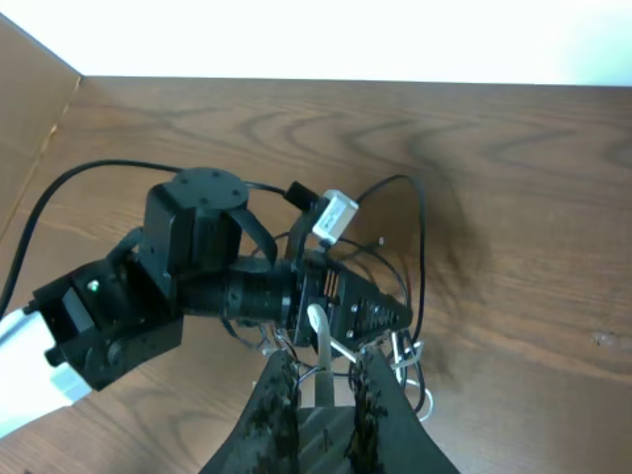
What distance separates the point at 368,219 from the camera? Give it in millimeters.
roughly 588 millimeters
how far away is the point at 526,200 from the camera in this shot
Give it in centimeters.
roughly 51.4 centimeters
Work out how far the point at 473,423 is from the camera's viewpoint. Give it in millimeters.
roughly 462 millimeters
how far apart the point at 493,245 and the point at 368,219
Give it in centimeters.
roughly 16.4 centimeters
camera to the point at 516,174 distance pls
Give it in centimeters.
roughly 52.8 centimeters
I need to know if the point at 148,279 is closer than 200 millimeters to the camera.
no
